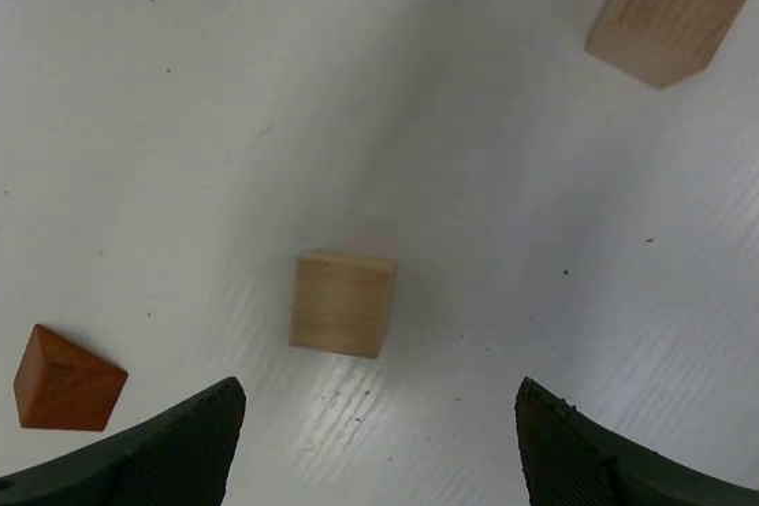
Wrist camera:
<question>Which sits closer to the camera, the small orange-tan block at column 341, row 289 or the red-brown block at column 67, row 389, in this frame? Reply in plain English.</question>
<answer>Of the small orange-tan block at column 341, row 289 and the red-brown block at column 67, row 389, the lower depth value goes to the small orange-tan block.</answer>
